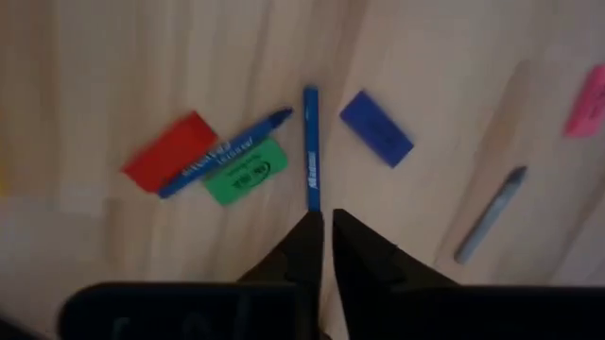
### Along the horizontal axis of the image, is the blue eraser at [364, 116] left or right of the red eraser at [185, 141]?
right

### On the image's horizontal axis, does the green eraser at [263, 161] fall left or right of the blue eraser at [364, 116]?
left

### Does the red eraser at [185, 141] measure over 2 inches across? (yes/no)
no

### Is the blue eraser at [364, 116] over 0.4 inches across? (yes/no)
yes

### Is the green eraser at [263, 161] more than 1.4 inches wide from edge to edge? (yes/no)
no

